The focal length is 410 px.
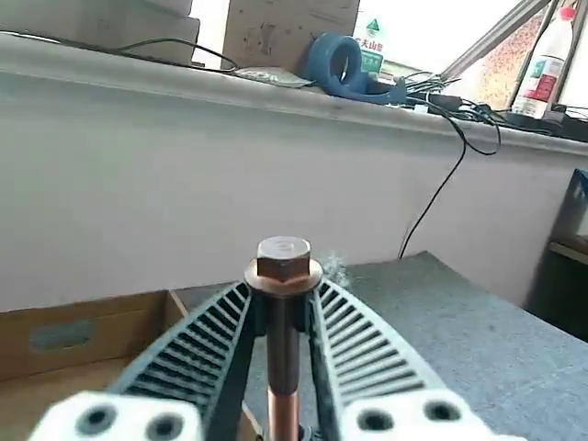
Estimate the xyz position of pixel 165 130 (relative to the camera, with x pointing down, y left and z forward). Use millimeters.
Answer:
(-95, 136, 441)

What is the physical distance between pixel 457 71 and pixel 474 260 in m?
0.676

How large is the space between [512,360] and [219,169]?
0.426 meters

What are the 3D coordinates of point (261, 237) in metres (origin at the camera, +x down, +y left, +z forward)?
(0.024, 0.044, 0.568)

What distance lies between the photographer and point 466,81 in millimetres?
1347

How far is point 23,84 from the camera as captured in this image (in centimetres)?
35.6

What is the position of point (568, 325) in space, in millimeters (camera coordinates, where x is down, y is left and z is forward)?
(306, -797, 1203)

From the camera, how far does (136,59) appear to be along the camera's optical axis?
384 mm

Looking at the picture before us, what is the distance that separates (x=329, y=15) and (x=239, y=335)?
52.9cm

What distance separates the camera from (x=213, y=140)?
474 millimetres

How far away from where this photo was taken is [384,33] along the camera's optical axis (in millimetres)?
623

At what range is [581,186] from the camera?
1.058 metres

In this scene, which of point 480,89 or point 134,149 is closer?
point 134,149

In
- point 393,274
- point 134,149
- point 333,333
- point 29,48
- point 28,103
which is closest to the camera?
point 333,333

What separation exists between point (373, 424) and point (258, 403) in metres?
0.328

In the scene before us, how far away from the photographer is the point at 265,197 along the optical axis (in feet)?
1.786

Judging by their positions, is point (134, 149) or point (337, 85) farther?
point (337, 85)

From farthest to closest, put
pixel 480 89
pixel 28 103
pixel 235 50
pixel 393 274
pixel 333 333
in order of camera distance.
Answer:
pixel 480 89 → pixel 393 274 → pixel 235 50 → pixel 28 103 → pixel 333 333

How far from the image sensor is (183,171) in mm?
469

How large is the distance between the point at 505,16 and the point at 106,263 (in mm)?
1254

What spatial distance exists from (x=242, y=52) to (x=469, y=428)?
0.494 metres

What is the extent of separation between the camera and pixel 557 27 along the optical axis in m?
0.831

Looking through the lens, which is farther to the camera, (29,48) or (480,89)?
(480,89)
